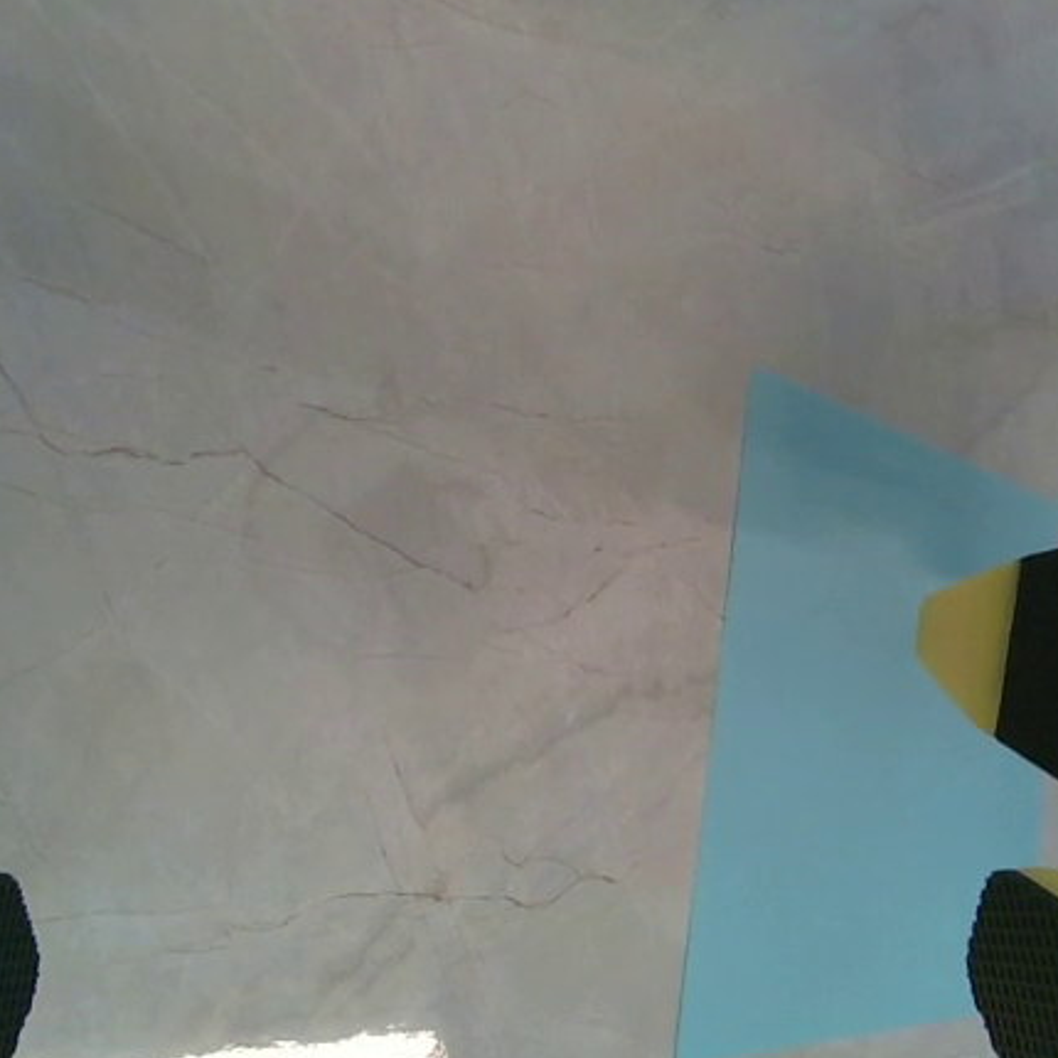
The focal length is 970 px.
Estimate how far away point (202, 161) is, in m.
0.181
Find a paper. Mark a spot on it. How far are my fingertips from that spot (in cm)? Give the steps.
Where the fingertips would meet: at (498, 920), depth ≈ 9.3 cm
Paper: at (862, 820), depth ≈ 29.9 cm
Ahead = object depth − fingertip depth = 29.9 − 9.3 = 20.6 cm
Right of the fingertips ≈ 11.5 cm
Down from the fingertips ≈ 4.8 cm
Total distance = √(ahead² + right² + down²) = √(20.6² + 11.5² + 4.8²) = 24.1 cm
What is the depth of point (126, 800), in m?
0.171
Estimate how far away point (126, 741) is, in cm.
17.1
